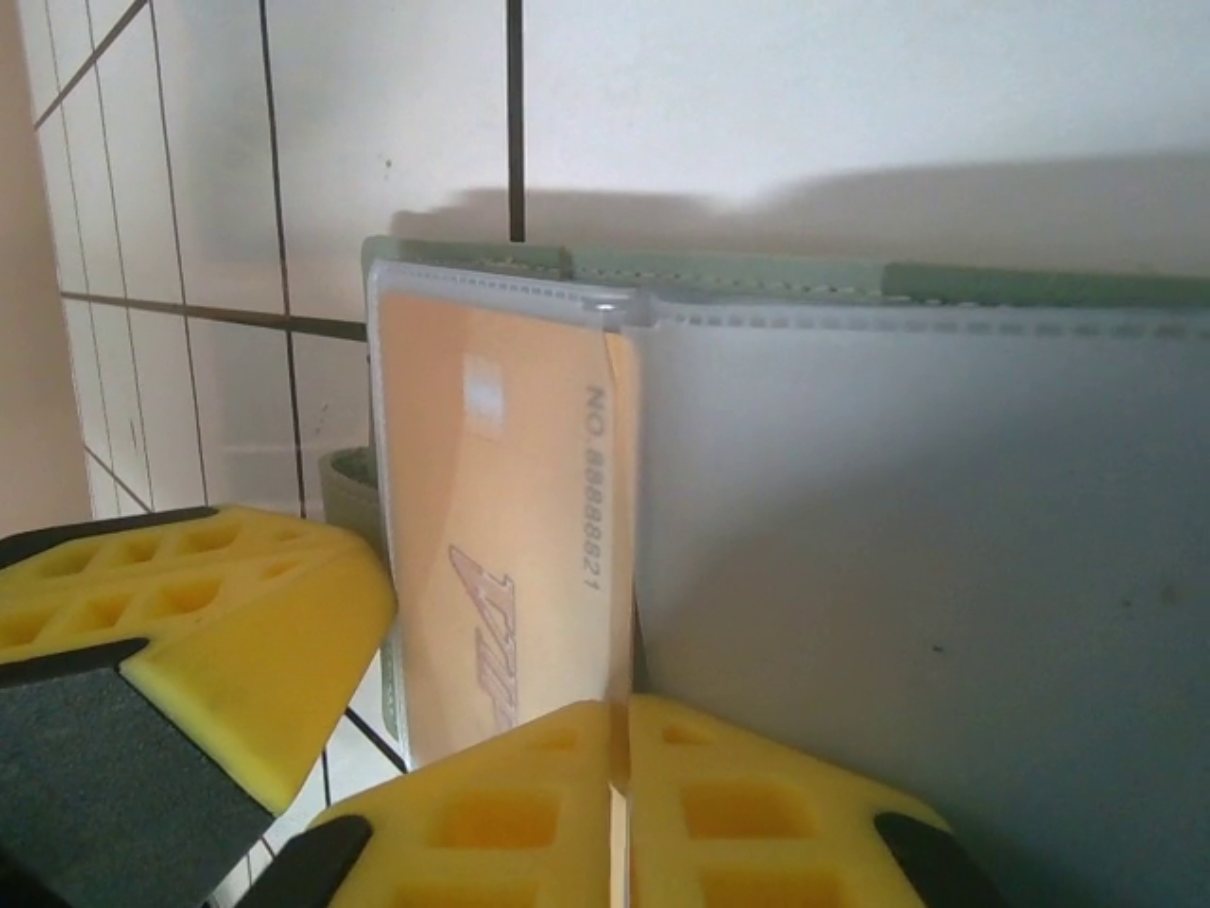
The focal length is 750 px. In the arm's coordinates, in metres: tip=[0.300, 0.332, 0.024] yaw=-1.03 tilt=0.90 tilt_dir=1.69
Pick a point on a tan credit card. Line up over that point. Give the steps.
Tan credit card: at (505, 417)
Spot straight below the gripper: (679, 711)
Offset right in the picture ~ -0.013 m
Offset up in the picture ~ 0.039 m
Picture right, in the arm's axes = (cos(yaw), sin(yaw)) = (cos(-1.03), sin(-1.03)) = (0.515, -0.857)
Picture up, in the arm's axes = (-sin(yaw), cos(yaw)) = (0.857, 0.515)
Move = offset right * picture right + offset up * picture up = -0.013 * (0.515, -0.857) + 0.039 * (0.857, 0.515) = (0.027, 0.031) m
Target = tip + move = (0.300, 0.332) + (0.027, 0.031) = (0.327, 0.363) m
Length of the move = sqrt(0.027**2 + 0.031**2) = 0.041 m
Lined up before moving (within 0.02 m)? 0.041 >= 0.02, so no
